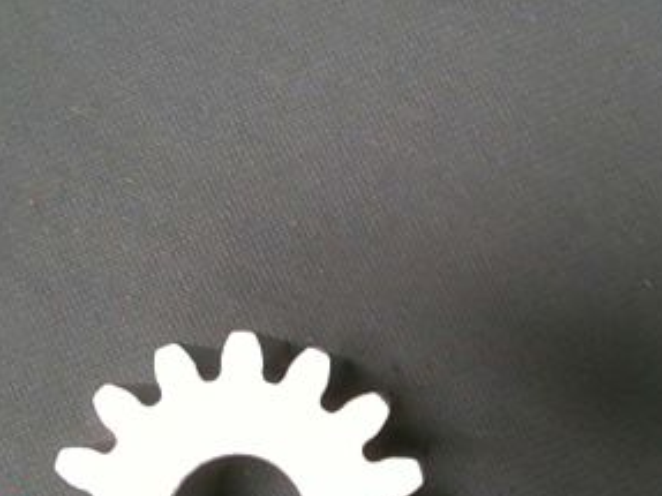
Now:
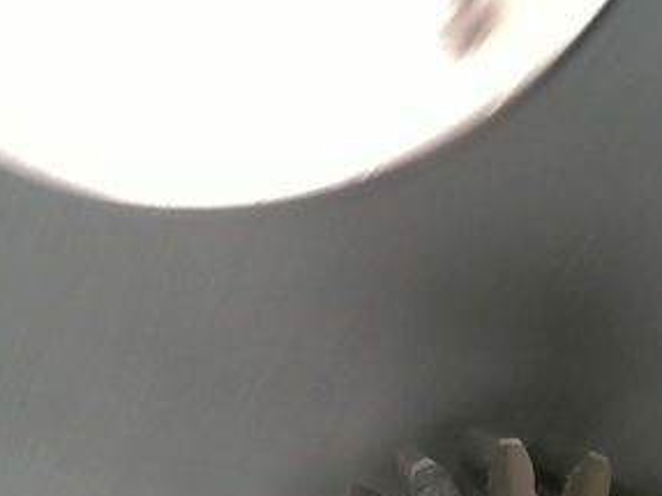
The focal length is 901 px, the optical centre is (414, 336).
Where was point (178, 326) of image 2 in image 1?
[250, 81]
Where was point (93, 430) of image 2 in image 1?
[148, 172]
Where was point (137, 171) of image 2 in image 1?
out of view
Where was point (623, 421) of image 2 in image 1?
out of view
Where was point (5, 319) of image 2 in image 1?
[79, 50]
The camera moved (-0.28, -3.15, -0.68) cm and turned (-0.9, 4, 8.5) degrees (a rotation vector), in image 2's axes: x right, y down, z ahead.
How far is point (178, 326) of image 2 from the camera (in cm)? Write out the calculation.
In image 1: (250, 81)
Lens distortion: small
Without the rotation = (250, 81) rotated by (0.9, -4, -8.5) degrees = (145, 94)
Parallax in y = 94 - 326 = -232 px
Pixels from centre = 94 - 336 = -242 px
Depth = (focal length · move down - pixels from centre · move ahead) / parallax = (901 · (-3.15) - (-242) · (-0.68)) / (-232) = (-2838.15 - 164.56) / (-232) = -3002.71 / (-232) = 12.9 cm
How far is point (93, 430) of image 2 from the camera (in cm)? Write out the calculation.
In image 1: (148, 172)
Lens distortion: small
Without the rotation = (148, 172) rotated by (0.9, -4, -8.5) degrees = (54, 200)
Parallax in y = 200 - 430 = -230 px
Pixels from centre = 200 - 336 = -136 px
Depth = (focal length · move down - pixels from centre · move ahead) / parallax = (901 · (-3.15) - (-136) · (-0.68)) / (-230) = (-2838.15 - 92.48) / (-230) = -2930.63 / (-230) = 12.7 cm
